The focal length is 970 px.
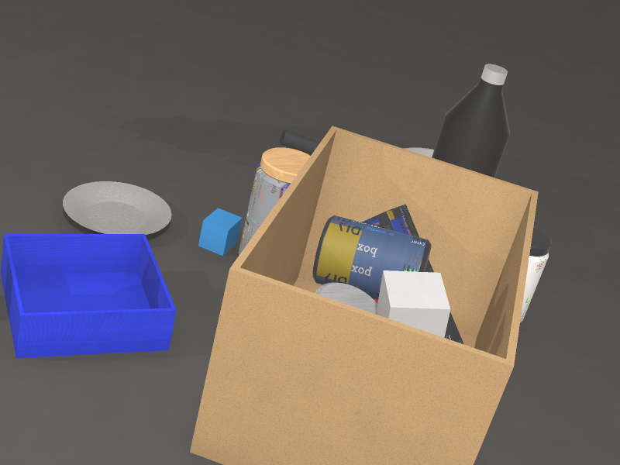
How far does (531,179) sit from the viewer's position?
1750mm

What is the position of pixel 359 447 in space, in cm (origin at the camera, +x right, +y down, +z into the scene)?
(4.6, 20.1, 90.6)

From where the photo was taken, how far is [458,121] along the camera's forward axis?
1.24 metres

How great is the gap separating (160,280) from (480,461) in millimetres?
410

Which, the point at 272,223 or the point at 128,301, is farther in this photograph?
the point at 128,301

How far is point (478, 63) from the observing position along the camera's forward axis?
2271 millimetres

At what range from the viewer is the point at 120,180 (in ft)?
4.62

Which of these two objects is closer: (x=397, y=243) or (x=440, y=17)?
(x=397, y=243)

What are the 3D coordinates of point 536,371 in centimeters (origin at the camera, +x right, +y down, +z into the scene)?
(28.6, 17.5, 122.4)

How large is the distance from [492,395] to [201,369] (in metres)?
0.37

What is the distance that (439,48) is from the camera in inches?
90.79

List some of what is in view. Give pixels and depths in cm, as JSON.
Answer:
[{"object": "block", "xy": [220, 232], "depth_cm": 127.9}, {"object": "cube", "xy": [415, 300], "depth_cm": 90.6}, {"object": "can", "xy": [366, 254], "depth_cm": 98.0}, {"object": "plate", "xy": [116, 208], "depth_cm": 132.9}]

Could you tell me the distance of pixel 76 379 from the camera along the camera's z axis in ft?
3.34

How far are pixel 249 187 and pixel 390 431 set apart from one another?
661 millimetres

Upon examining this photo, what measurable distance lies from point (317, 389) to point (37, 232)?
52.0cm

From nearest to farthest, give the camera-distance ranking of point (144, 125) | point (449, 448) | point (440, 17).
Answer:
point (449, 448)
point (144, 125)
point (440, 17)

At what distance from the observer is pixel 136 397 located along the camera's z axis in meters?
1.02

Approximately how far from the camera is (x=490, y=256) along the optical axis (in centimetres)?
119.9
